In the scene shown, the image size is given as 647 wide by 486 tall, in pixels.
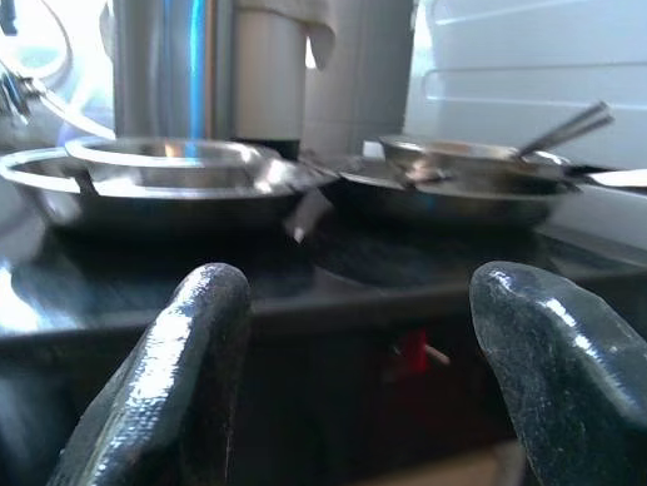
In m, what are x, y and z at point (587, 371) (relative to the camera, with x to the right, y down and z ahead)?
(0.033, 0.016, 0.063)

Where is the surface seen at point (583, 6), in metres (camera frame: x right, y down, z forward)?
(0.224, -0.203, 0.436)

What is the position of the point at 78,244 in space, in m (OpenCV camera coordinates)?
(-0.125, 0.001, 0.248)

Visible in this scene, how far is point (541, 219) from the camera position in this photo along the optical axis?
13.01 inches

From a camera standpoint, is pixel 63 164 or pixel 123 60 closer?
pixel 63 164

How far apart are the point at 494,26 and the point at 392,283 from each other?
406 millimetres

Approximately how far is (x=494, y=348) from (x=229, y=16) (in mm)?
430

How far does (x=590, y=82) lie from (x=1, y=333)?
1.504 ft

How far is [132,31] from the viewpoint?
0.424 metres

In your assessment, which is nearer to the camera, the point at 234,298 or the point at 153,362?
the point at 153,362

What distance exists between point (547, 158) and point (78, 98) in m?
0.487

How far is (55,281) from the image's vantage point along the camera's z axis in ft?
0.659

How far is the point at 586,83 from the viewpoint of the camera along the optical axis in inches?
16.99

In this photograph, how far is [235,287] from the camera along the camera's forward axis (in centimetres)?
8.9

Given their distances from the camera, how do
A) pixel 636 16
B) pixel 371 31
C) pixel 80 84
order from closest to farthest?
pixel 636 16, pixel 80 84, pixel 371 31

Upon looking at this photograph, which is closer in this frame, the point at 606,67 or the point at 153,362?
the point at 153,362

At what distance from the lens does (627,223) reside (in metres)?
0.369

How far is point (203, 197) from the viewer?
233 mm

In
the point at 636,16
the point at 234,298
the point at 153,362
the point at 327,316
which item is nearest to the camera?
the point at 153,362

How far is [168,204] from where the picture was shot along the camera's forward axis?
231 mm

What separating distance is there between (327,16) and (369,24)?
239mm

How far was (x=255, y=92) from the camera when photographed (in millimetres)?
569

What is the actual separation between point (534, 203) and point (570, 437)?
268 mm
